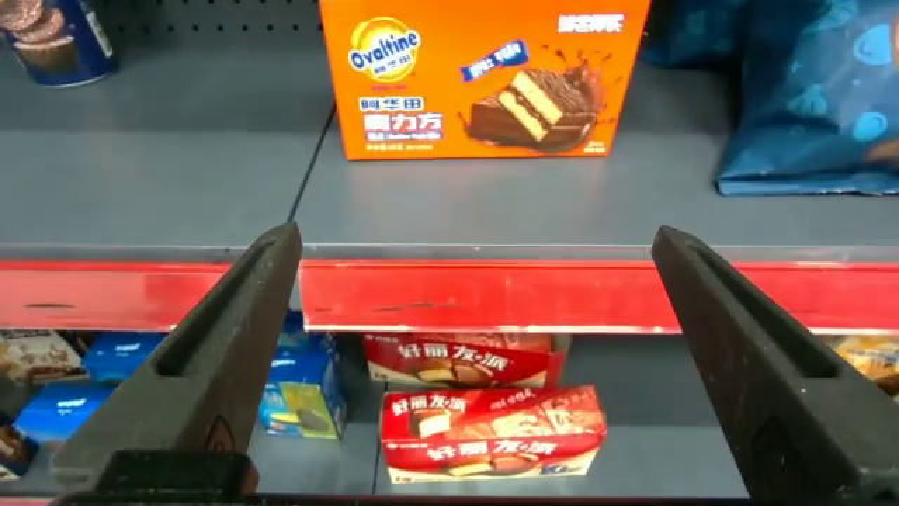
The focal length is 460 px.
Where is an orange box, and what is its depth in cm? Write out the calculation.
Location: (485, 78)
Edge pixels: (332, 80), (630, 80)
Size in the image = 630 - 332 = 298 px
True size ≈ 17.9 cm
Distance from the camera = focal length * true size / size in the image = 460 * 17.9 / 298 = 27.6 cm
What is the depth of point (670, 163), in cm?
31.0
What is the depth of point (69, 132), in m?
0.344
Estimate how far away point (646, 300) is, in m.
0.256
